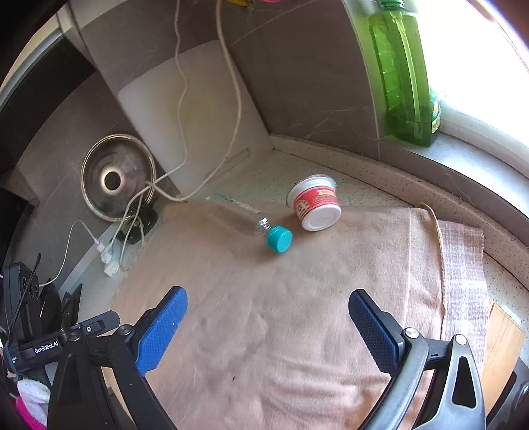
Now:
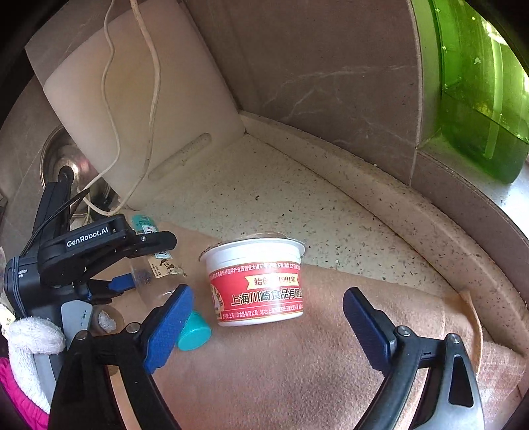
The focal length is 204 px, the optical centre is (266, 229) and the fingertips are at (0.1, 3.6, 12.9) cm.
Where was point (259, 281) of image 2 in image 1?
[323, 192]
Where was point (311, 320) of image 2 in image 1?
[344, 223]
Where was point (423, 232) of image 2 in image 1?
[390, 180]
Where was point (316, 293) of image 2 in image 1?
[343, 214]
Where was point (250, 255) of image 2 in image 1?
[317, 183]
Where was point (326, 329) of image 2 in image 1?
[353, 224]
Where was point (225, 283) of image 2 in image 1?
[308, 195]
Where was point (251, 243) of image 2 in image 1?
[317, 178]
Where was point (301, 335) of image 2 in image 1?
[341, 230]
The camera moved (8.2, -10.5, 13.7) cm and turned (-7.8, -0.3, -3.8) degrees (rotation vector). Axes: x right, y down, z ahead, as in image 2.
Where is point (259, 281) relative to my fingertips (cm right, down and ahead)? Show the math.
In image 1: (323, 192)
Lens distortion: small
Without the rotation = (323, 192) rotated by (7.8, 0.3, 3.8) degrees = (329, 166)
Shift in y = 166 - 281 = -115 px
Pixels from centre = 166 - 229 = -63 px
Depth = (focal length × move down - pixels from centre × move ahead) / shift = (204 × (-10.5) - (-63) × 13.7) / (-115) = (-2142 - (-863.1)) / (-115) = -1278.9 / (-115) = 11.1 cm
Right of the camera = (x - centre x) × depth / focal length = (259 - 266) × 11.1 / 204 = -0.4 cm
Down from the camera = (y - centre y) × depth / focal length = (281 - 229) × 11.1 / 204 = 2.8 cm
From the fingertips = (right, down, depth) - fingertips = (-0.4, 2.8, 11.1) - (0.1, 3.6, 12.9) = (-0.5, -0.8, -1.8) cm
Would the fingertips close on that exact spot? maybe
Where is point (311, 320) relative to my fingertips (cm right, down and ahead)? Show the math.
In image 1: (344, 223)
Lens distortion: small
Without the rotation = (344, 223) rotated by (7.8, 0.3, 3.8) degrees = (347, 200)
Shift in y = 200 - 320 = -120 px
Pixels from centre = 200 - 229 = -29 px
Depth = (focal length × move down - pixels from centre × move ahead) / shift = (204 × (-10.5) - (-29) × 13.7) / (-120) = (-2142 - (-397.3)) / (-120) = -1744.7 / (-120) = 14.5 cm
Right of the camera ≈ 3.5 cm
Down from the camera ≈ 7.1 cm
From the fingertips = (right, down, depth) - fingertips = (3.5, 7.1, 14.5) - (0.1, 3.6, 12.9) = (3.4, 3.5, 1.6) cm
Would the fingertips close on that exact spot? no
